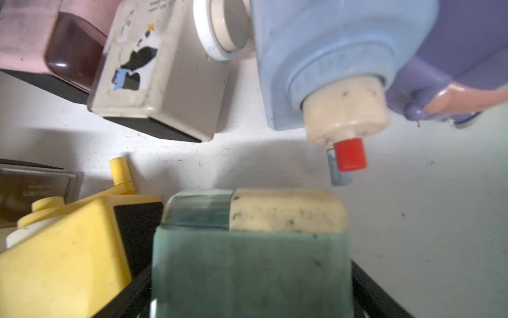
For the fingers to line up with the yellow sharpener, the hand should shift 9.0 centimeters to the left.
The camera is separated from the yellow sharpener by 8.5 centimeters.
